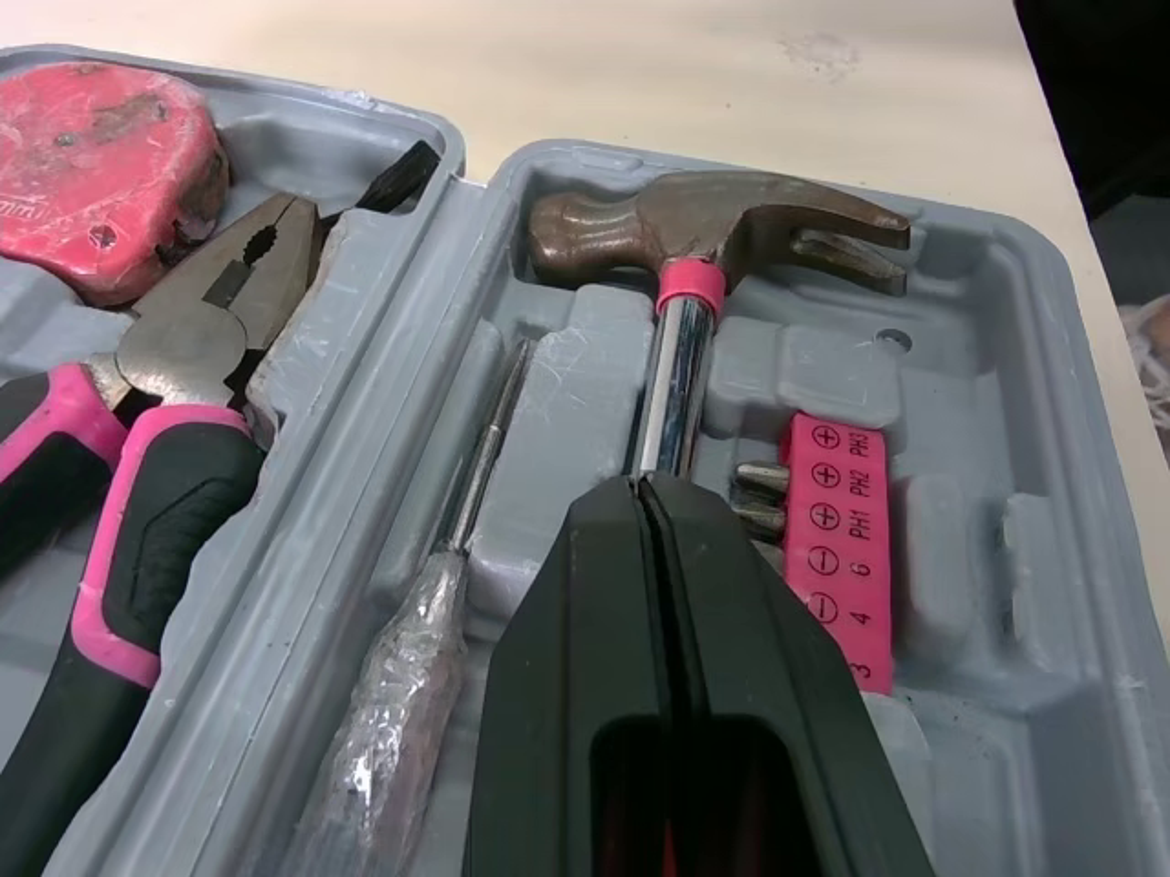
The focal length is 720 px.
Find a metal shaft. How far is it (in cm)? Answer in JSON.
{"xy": [677, 375], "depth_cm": 12.9}
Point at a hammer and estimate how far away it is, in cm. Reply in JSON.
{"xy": [701, 229], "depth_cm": 14.5}
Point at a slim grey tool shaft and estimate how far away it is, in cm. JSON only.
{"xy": [489, 446], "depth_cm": 12.3}
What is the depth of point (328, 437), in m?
0.12
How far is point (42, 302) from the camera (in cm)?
13.9
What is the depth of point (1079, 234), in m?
0.17
